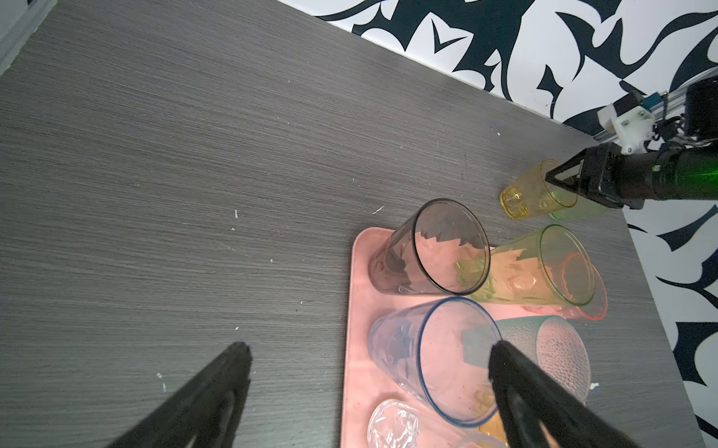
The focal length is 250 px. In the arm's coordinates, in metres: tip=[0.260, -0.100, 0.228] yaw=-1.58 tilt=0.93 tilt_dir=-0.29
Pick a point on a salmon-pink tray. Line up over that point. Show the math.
Salmon-pink tray: at (370, 388)
Going straight down, the gripper lands at: (295, 341)
Offset right in the image ≈ 0.089 m
Offset up in the image ≈ -0.046 m
Image right, in the arm's axes = (cos(yaw), sin(yaw)) = (cos(-1.58), sin(-1.58)) = (-0.009, -1.000)
Image up, in the arm's axes = (-sin(yaw), cos(yaw)) = (1.000, -0.009)
Move = offset right × image right + offset up × image up = 0.089 × (-0.009, -1.000) + (-0.046) × (1.000, -0.009) = (-0.047, -0.089) m
Goal = tip + move = (0.260, -0.100) + (-0.047, -0.089) = (0.213, -0.189) m
Distance to move = √((-0.047)² + (-0.089)²) = 0.101 m
Already lined up (within 0.02 m)? 0.101 ≥ 0.02, so no
